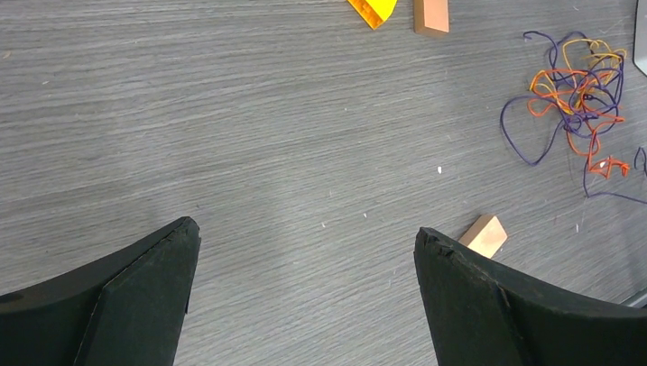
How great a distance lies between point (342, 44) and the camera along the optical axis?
288mm

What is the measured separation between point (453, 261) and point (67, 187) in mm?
200

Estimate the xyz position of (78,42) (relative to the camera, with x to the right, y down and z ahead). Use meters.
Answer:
(-0.136, -0.078, 0.212)

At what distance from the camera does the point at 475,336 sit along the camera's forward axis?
9.5cm

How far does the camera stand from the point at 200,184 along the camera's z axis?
0.236 m

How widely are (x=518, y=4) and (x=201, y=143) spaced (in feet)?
1.094

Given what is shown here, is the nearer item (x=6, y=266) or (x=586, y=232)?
(x=6, y=266)

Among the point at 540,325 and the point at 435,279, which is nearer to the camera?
the point at 540,325

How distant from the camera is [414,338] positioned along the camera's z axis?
0.299m

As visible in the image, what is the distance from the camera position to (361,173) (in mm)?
288

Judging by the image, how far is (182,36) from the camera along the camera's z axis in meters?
0.238

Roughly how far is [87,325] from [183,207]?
0.162 meters

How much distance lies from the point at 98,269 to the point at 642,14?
0.609 meters

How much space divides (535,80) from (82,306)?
0.416m

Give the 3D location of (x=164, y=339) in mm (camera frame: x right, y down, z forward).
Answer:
(-47, 47, 114)

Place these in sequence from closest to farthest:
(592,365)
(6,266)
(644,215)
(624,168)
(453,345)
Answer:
(592,365) → (453,345) → (6,266) → (624,168) → (644,215)

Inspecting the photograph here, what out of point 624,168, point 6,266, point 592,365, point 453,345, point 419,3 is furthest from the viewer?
point 624,168

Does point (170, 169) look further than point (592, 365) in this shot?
Yes

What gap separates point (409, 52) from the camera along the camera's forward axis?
316mm

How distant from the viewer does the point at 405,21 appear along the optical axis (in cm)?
31.6

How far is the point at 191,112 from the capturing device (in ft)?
0.778

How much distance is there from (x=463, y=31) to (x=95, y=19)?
28.5cm

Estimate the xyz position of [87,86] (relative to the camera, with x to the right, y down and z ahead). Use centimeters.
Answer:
(-13.2, -5.4, 21.3)
